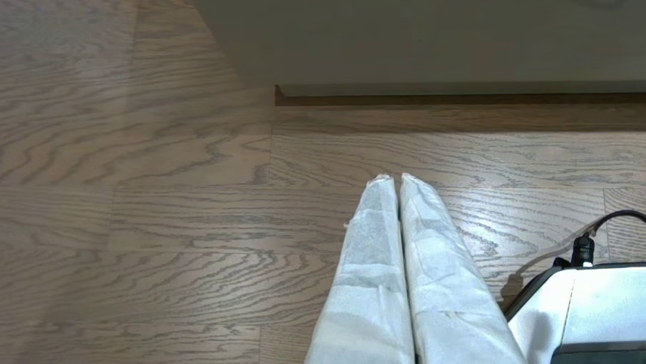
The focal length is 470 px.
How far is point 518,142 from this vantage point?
876mm

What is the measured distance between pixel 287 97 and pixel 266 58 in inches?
7.56

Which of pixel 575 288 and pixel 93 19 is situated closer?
pixel 575 288

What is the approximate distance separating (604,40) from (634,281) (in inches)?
13.74

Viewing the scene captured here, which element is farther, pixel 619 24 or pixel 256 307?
pixel 256 307

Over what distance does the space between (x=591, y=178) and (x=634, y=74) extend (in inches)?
7.53

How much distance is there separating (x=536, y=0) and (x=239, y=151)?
58.8 cm

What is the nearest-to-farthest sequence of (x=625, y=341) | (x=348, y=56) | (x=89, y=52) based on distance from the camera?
(x=625, y=341) < (x=348, y=56) < (x=89, y=52)

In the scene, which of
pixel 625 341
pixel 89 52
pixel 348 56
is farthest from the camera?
pixel 89 52

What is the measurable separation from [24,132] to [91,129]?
144mm

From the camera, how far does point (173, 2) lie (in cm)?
106.6

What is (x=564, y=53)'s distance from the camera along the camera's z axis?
0.712m

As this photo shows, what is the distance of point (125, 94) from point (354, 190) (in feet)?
1.724

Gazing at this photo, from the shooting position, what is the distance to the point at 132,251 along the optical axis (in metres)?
0.914

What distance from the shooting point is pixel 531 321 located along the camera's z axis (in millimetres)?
559

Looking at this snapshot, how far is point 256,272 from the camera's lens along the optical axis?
87.4 cm

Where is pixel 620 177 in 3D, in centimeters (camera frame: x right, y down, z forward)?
(55.3, -0.8, 83.1)

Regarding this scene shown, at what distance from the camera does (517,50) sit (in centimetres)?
71.0

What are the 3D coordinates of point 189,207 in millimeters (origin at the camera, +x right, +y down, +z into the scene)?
(-256, 52, 925)

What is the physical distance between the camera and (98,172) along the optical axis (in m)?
0.969

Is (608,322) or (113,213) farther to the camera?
(113,213)

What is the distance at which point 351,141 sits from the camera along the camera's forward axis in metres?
0.922

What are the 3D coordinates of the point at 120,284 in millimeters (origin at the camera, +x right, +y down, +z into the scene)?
(-382, 195, 899)
